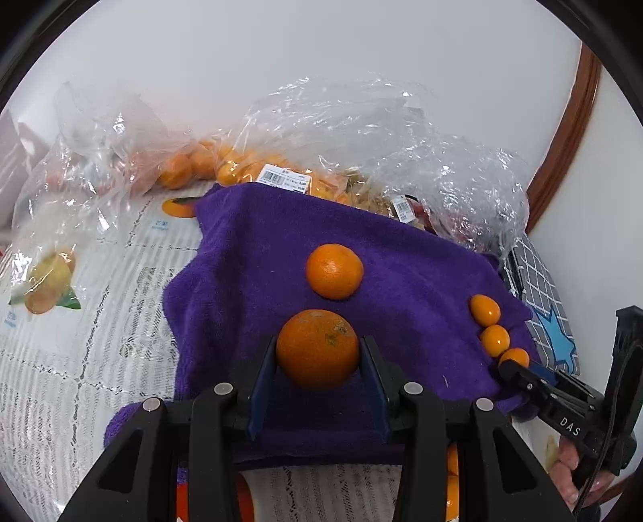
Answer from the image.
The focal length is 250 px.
Would you say the large orange @ (x=333, y=269) is narrower than 6.2 cm?
Answer:
Yep
Looking through the camera, how would the purple terry towel @ (x=244, y=283) have to move, left/right, up/down and forward/back, to end up at the large orange @ (x=333, y=269)?
Answer:
Right by 6.3 cm / up by 1.0 cm / forward by 0.0 cm
